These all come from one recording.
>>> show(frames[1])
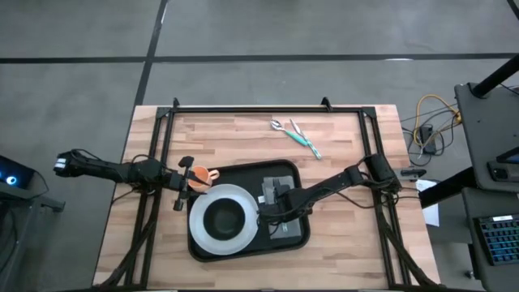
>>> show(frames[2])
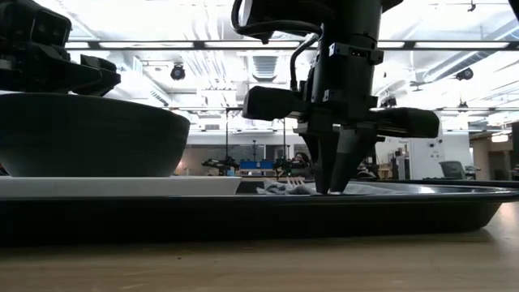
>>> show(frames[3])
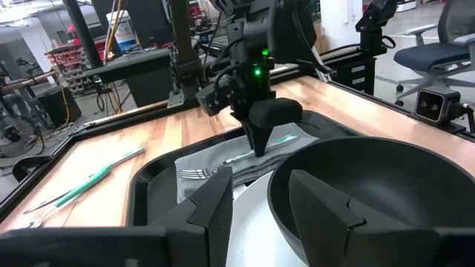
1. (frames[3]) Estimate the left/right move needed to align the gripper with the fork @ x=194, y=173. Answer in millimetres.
83 mm to the left.
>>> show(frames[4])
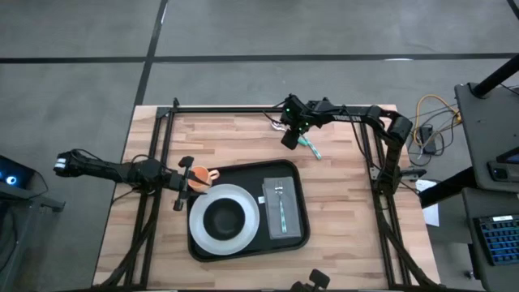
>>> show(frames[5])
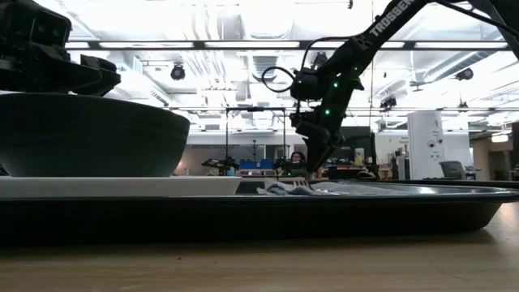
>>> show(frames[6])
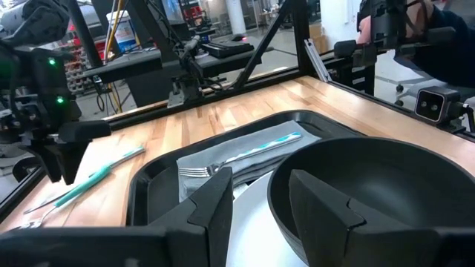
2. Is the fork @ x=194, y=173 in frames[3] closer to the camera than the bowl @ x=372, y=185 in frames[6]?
No.
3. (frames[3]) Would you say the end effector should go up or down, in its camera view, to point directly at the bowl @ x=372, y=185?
Down.
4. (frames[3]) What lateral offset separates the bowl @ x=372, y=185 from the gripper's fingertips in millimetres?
126 mm to the right.
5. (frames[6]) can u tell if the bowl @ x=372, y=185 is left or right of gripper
Right.
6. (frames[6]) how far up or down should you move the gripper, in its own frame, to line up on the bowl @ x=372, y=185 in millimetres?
77 mm down.
